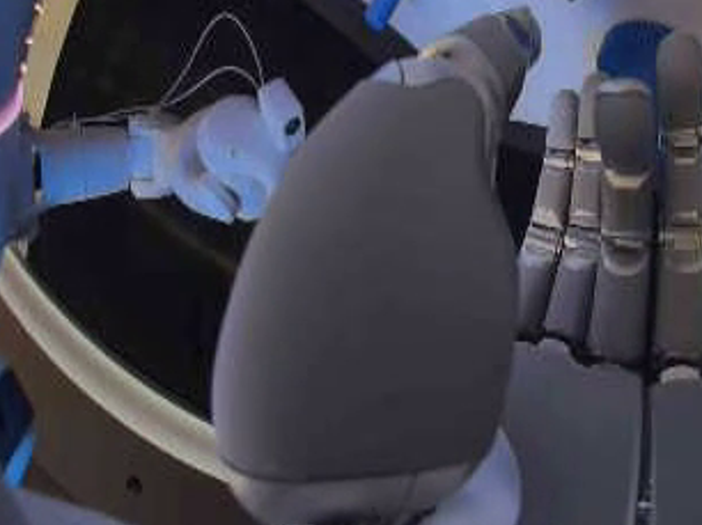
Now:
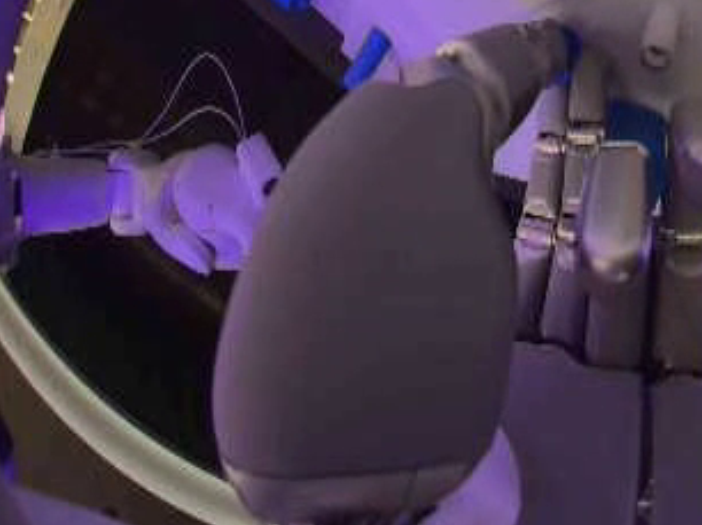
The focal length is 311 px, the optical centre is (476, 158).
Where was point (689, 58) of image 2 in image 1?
out of view
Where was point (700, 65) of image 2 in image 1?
out of view
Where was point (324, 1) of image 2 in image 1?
out of view
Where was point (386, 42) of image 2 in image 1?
out of view
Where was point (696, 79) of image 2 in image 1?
out of view
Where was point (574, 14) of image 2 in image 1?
out of view
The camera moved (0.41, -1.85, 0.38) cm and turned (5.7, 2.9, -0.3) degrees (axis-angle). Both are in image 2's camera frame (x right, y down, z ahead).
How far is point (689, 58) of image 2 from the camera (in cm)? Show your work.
In image 1: out of view, so can't triangulate
Estimated depth: about 8.7 cm
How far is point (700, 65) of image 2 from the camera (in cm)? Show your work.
In image 1: out of view, so can't triangulate
Estimated depth: about 8.6 cm
